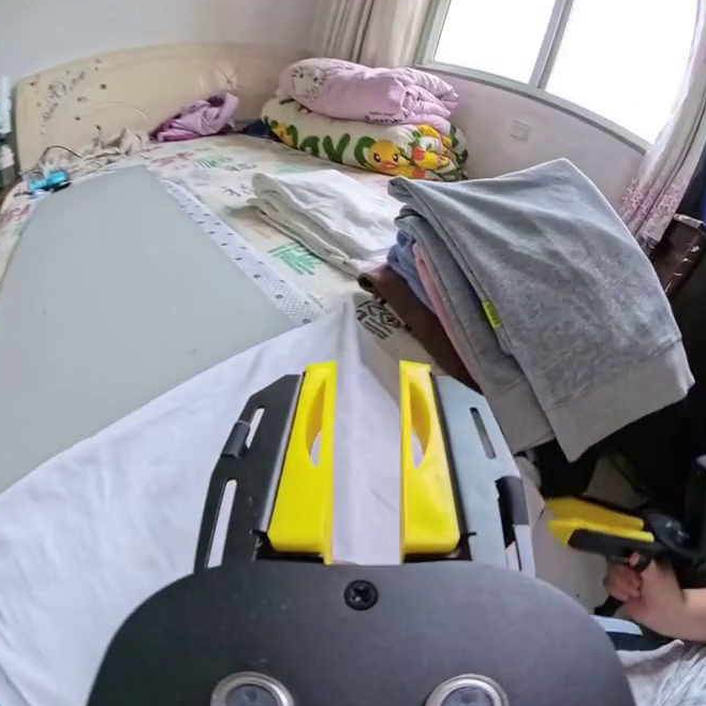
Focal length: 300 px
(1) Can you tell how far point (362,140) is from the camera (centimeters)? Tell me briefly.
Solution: Roughly 111.2 centimetres.
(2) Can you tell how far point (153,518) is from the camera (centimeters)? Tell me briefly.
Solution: Roughly 20.1 centimetres.
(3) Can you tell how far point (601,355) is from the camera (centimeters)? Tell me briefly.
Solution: Roughly 26.8 centimetres.
